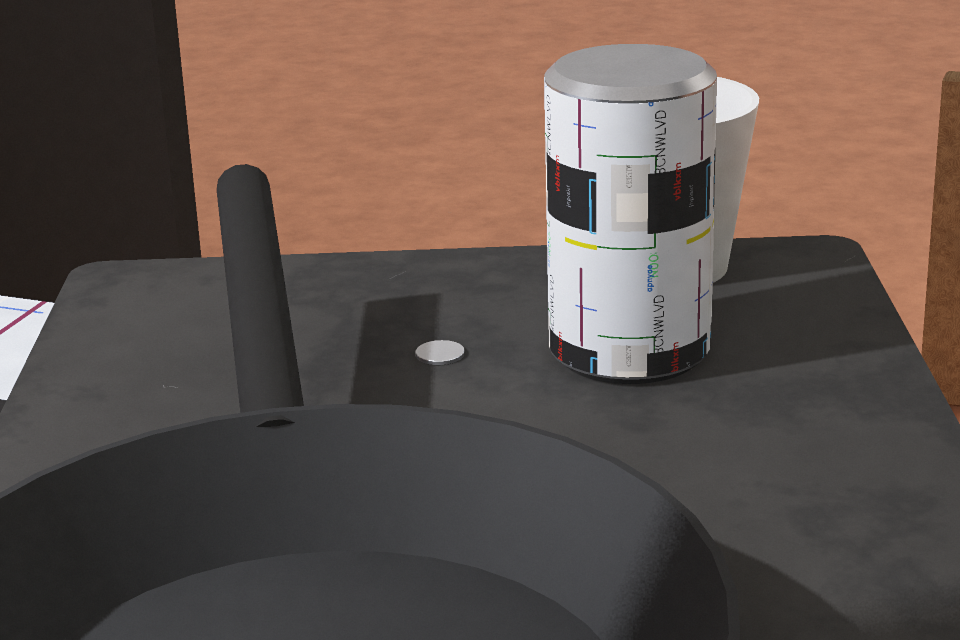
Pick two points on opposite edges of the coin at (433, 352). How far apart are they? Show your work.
Physical size ≈ 2.0 cm
Edges: (416, 352), (464, 352)
Size in the image = 464 - 416 = 48 px
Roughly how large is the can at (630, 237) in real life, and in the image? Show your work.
Physical size ≈ 13.3 cm
Edges: (630, 44), (630, 383)
Size in the image = 383 - 44 = 339 px
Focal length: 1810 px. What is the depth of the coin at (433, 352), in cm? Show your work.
Depth = focal length · physical size / size in the image = 1810 · 2.0 / 48 = 75.4 cm
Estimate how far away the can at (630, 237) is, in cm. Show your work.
Depth = focal length · physical size / size in the image = 1810 · 13.3 / 339 = 71.0 cm
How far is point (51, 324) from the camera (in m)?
0.787
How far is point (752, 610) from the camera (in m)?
0.568
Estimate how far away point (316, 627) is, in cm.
56.0
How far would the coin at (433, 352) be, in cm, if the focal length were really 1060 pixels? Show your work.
Depth = focal length · physical size / size in the image = 1060 · 2.0 / 48 = 44.2 cm
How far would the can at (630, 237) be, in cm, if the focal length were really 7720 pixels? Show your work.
Depth = focal length · physical size / size in the image = 7720 · 13.3 / 339 = 302.9 cm
